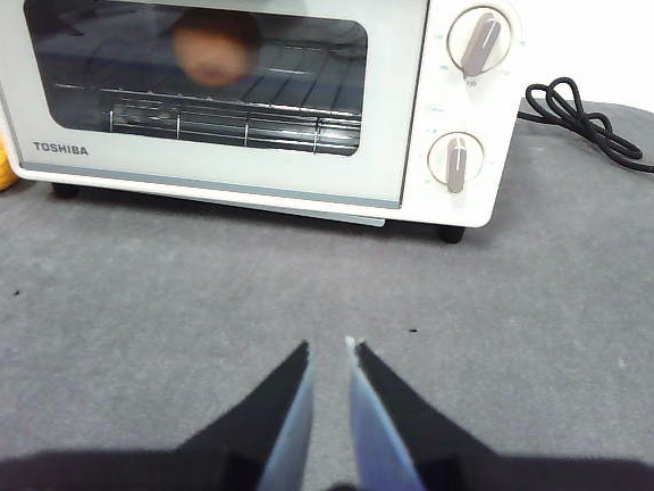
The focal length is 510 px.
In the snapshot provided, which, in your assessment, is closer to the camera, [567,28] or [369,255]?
[369,255]

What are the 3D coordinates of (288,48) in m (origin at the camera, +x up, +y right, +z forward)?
(0.124, -0.024, 0.326)

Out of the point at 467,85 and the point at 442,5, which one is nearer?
the point at 442,5

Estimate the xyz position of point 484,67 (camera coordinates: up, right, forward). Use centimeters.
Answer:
(10.7, 9.5, 30.9)

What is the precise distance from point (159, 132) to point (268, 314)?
0.156 meters

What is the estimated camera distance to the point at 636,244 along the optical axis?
419 millimetres

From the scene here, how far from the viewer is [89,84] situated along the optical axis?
1.172 feet

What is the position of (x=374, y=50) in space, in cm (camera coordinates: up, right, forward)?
(12.0, 2.9, 31.8)

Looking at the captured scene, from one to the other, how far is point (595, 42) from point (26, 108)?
0.702 m

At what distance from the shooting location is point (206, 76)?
344mm

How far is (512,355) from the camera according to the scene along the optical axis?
30.4 cm

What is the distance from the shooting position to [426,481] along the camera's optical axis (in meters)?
0.069

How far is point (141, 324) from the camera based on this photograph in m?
0.306

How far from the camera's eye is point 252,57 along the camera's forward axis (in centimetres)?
33.2

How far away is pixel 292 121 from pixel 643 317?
27.2cm

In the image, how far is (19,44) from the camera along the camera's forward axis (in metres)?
0.347

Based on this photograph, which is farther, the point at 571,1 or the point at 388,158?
the point at 571,1

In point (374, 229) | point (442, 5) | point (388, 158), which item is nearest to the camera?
point (442, 5)

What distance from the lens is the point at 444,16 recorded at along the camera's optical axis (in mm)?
300

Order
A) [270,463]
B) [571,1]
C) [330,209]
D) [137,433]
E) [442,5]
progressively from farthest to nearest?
[571,1] → [330,209] → [442,5] → [137,433] → [270,463]

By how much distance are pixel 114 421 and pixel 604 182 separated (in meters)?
0.494

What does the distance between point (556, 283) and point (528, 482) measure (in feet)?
1.133

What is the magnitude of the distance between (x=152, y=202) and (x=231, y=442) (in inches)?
14.85
